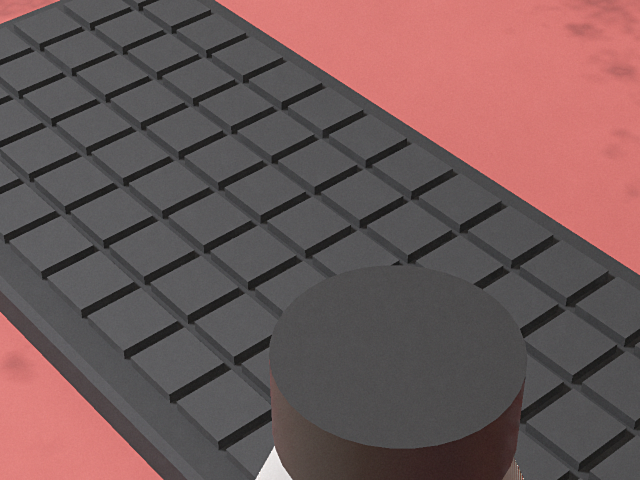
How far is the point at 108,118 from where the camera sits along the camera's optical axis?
40.4cm

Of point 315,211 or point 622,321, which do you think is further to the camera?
point 315,211

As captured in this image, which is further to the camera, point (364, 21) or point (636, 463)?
point (364, 21)

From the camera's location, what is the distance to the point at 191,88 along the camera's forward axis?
41.5 cm

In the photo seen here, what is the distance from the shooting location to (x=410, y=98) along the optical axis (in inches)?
17.33

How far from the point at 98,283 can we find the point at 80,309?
0.010 meters

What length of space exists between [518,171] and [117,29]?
137 mm

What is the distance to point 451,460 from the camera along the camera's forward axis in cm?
15.0

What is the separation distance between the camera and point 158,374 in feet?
1.062

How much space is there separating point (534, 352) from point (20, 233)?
0.140 meters

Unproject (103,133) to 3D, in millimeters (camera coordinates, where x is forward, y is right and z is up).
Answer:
(398, -63, 31)

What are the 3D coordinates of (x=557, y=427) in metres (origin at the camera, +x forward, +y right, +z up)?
(0.310, 0.054, -0.043)

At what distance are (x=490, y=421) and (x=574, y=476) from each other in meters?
0.160

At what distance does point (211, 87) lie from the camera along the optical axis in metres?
0.416

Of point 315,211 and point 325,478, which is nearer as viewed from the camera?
point 325,478

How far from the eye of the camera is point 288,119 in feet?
1.321

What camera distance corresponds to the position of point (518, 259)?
35.6 centimetres
